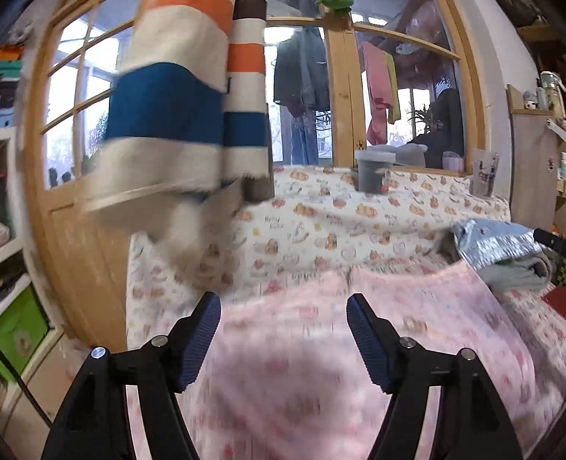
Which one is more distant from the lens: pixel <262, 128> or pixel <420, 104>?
I'd go with pixel <420, 104>.
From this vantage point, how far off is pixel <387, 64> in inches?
Estimated at 34.8 inches.
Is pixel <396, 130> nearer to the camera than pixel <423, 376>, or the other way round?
I'd say pixel <423, 376>.
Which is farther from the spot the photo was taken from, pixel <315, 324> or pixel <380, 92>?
Pixel <380, 92> is further.
